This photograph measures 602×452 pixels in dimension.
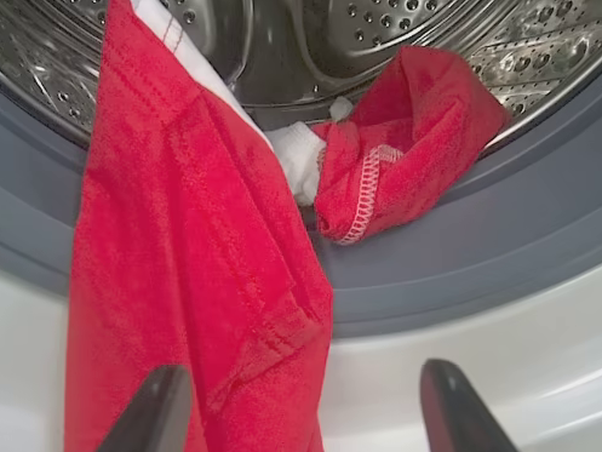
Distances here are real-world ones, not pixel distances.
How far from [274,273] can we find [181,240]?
1.23 inches

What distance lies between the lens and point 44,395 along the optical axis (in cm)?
22.9

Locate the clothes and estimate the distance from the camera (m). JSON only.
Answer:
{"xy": [196, 261], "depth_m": 0.189}

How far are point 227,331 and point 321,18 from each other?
1.383ft

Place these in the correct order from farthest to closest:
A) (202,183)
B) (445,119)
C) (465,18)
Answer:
(465,18), (445,119), (202,183)

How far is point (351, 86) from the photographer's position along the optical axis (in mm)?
586

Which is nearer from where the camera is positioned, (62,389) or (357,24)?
(62,389)

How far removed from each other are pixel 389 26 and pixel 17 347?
0.457 metres

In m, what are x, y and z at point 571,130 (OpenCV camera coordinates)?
(0.119, -0.041, 0.271)

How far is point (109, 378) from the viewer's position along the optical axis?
183 millimetres

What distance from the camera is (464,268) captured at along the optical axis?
9.21 inches

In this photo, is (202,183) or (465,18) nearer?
(202,183)

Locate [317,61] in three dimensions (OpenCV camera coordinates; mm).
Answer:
(15, -147, 573)

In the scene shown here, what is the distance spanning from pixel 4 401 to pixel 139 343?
8.7 centimetres

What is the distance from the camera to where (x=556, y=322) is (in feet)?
0.801

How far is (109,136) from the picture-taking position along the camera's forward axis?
0.191 meters

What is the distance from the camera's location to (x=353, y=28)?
0.566m

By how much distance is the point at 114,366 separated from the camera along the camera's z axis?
0.183m
